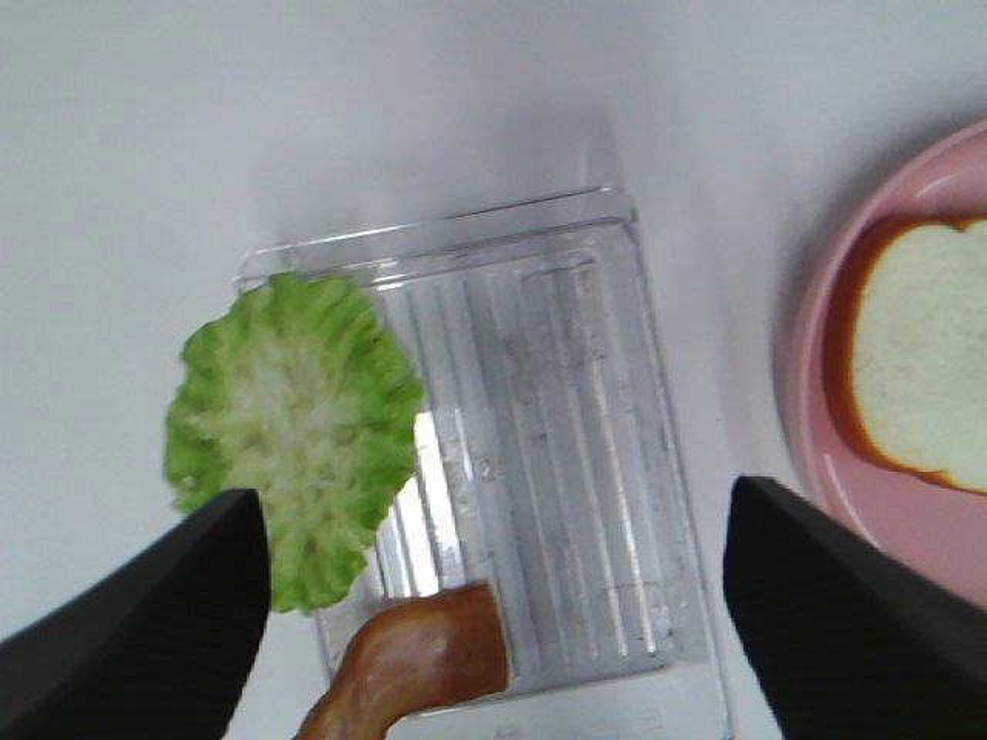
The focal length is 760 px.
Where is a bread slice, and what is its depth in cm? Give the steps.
Pixel: (906, 324)
Edges: (905, 219), (905, 469)
Apparent size = 469 − 219 = 250 px
Real size ≈ 9.0 cm
Depth = focal length × real size / apparent size = 760 × 9.0 / 250 = 27.4 cm
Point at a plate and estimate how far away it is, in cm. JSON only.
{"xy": [930, 524], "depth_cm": 29.8}
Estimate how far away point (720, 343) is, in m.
0.299
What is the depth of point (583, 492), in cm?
30.0
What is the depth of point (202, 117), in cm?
28.9
